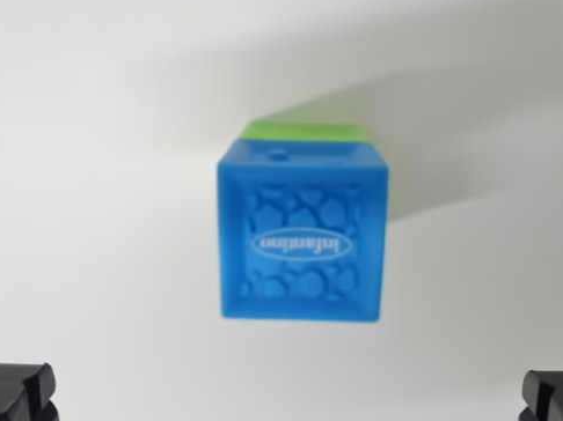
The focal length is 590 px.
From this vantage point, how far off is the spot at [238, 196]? Approx. 184mm.
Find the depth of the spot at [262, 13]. Approx. 273mm.
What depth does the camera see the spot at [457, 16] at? Approx. 269mm.
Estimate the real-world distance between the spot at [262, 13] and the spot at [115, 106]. Approx. 83mm.
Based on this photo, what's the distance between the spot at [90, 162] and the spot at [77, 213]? Approx. 28mm.
